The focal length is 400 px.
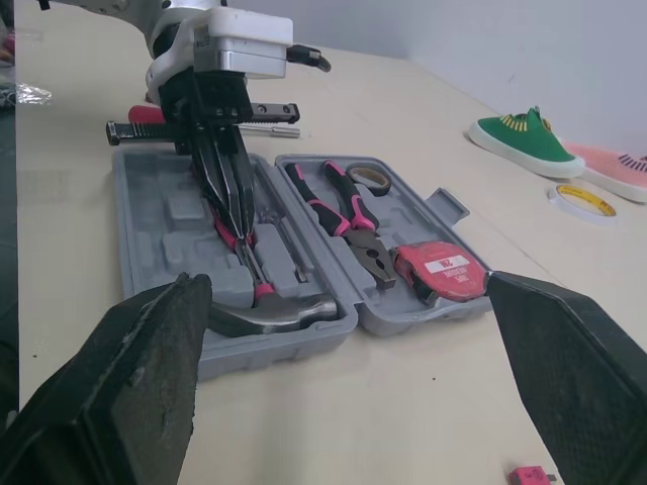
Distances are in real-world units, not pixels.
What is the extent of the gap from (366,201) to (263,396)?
7.68 inches

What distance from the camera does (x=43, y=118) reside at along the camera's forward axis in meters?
0.342

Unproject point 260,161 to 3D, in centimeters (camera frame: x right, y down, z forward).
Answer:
(-5.5, -6.9, 33.6)

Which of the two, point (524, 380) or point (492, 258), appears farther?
point (492, 258)

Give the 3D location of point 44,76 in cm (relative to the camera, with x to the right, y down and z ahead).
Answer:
(-29.0, -17.2, 40.7)

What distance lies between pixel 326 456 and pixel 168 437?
0.133 m

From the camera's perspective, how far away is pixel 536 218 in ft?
1.476

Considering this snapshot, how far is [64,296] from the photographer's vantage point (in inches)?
8.22

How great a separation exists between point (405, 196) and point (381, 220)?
0.054 metres

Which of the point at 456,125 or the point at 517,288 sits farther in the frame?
the point at 456,125

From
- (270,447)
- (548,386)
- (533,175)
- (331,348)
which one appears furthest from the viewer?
(533,175)

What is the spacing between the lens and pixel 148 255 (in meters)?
0.232

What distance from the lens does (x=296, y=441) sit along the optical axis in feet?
0.600

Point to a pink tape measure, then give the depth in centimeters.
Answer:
[436, 267], 27.8 centimeters

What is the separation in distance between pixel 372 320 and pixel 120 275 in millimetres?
149

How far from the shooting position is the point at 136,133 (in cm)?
26.0

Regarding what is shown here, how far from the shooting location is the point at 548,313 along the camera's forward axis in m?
0.075

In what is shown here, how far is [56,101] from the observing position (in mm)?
371
